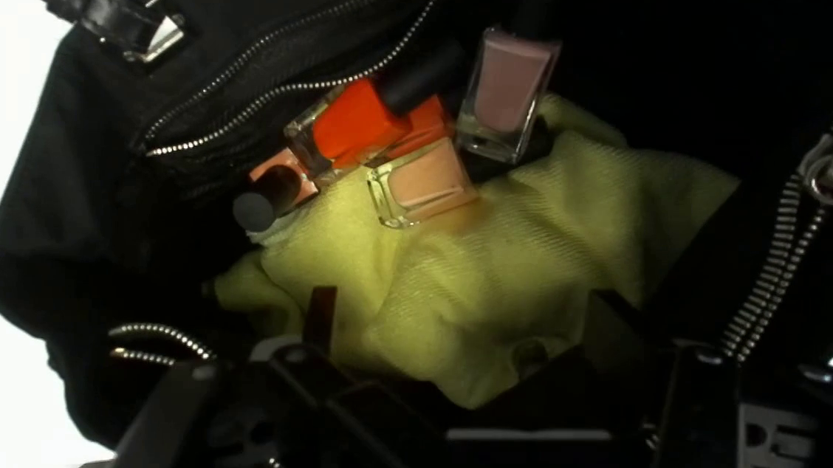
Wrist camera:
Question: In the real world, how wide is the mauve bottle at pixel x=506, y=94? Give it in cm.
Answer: approx. 2.5 cm

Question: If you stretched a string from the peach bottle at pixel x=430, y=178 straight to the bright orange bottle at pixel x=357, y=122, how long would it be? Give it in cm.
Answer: approx. 4.5 cm

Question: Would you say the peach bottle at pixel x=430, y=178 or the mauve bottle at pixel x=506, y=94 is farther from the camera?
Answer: the peach bottle

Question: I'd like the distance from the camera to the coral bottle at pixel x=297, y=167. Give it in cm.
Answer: approx. 22.9 cm

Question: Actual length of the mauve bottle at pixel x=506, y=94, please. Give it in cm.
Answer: approx. 4.6 cm

